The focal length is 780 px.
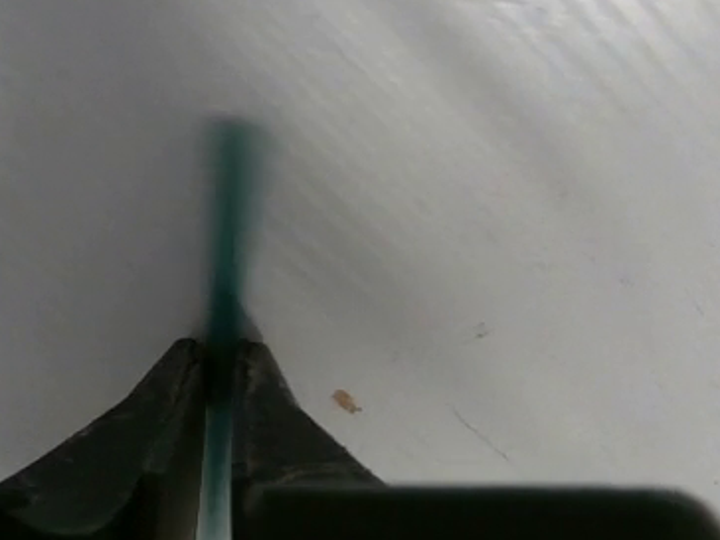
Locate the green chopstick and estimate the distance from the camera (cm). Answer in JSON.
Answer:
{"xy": [230, 214], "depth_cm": 13.1}

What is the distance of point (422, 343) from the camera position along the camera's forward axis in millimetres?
149

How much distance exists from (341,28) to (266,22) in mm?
11

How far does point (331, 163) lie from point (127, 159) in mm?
34

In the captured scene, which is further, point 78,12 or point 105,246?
point 105,246

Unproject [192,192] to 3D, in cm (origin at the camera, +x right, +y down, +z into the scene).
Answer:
(-2.8, -1.3, 12.8)

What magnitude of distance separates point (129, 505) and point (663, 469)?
13.4 centimetres

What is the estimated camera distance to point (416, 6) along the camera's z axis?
0.117m

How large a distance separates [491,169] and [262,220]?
0.039 m

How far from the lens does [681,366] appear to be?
158mm

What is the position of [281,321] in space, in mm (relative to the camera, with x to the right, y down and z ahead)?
(-15, 9, 144)

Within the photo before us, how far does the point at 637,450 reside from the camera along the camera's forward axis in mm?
168

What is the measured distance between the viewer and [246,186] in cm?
12.9

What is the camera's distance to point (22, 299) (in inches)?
5.35

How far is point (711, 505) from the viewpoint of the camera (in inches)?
7.04

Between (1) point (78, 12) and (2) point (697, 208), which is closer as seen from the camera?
(1) point (78, 12)

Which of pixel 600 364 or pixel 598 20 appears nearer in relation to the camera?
pixel 598 20

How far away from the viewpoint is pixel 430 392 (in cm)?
15.6
